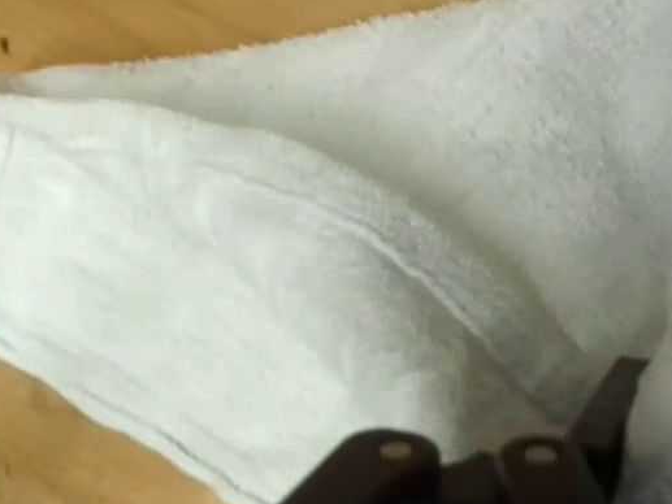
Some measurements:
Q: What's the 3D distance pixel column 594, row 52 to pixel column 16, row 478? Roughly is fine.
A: about 10 in
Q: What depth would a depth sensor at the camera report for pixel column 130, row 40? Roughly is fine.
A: about 12 in
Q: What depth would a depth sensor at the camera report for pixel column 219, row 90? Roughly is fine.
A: about 11 in
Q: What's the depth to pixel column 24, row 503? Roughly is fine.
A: about 14 in
